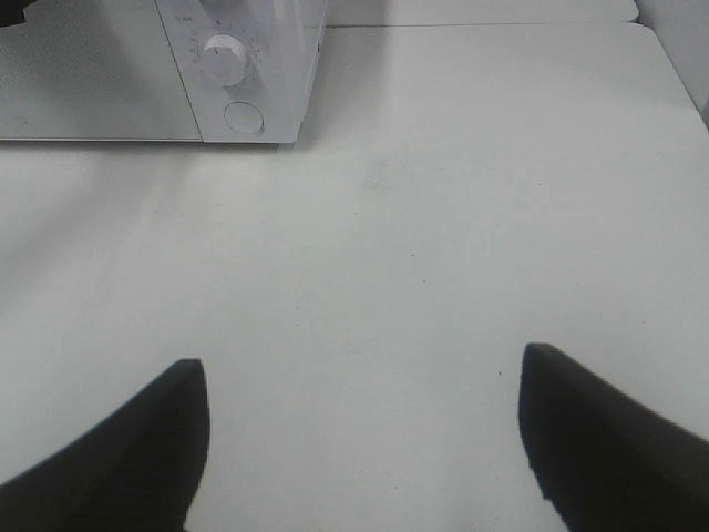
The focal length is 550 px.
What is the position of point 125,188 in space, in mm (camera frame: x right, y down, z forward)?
(-214, -53, 522)

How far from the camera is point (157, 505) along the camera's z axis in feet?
0.303

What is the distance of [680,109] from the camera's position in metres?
0.561

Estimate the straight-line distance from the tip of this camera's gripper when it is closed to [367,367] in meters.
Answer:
0.279

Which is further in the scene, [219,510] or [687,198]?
[687,198]

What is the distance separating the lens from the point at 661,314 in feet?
1.349

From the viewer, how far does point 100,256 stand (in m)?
0.471

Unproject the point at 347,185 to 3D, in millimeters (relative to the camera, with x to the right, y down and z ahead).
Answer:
(-7, -55, 512)

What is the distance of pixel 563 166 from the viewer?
0.515 m

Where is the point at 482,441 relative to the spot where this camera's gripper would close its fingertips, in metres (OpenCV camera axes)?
(0.082, 0.095, 0.236)

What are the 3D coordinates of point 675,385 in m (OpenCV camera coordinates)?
(0.215, 0.094, 0.376)

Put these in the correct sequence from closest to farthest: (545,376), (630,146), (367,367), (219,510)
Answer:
1. (545,376)
2. (219,510)
3. (367,367)
4. (630,146)

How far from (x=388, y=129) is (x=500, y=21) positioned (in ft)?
0.800

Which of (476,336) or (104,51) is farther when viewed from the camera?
(104,51)

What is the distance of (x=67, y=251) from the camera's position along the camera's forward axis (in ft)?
1.562

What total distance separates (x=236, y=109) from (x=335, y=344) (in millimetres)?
237

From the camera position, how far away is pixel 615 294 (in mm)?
424

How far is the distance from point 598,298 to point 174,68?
392 mm

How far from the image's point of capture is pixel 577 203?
1.592 ft

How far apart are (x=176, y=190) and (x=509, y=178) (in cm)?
30.8

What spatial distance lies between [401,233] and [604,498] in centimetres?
38.9

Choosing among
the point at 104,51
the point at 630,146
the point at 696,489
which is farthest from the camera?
the point at 630,146

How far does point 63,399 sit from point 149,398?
0.346 meters

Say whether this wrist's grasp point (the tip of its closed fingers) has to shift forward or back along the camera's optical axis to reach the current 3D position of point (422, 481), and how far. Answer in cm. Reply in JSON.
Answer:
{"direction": "forward", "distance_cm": 22.3}

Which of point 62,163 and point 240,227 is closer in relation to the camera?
point 240,227

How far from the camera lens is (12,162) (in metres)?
0.554

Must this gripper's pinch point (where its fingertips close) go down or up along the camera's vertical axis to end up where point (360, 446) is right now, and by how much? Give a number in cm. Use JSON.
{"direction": "down", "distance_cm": 9.8}
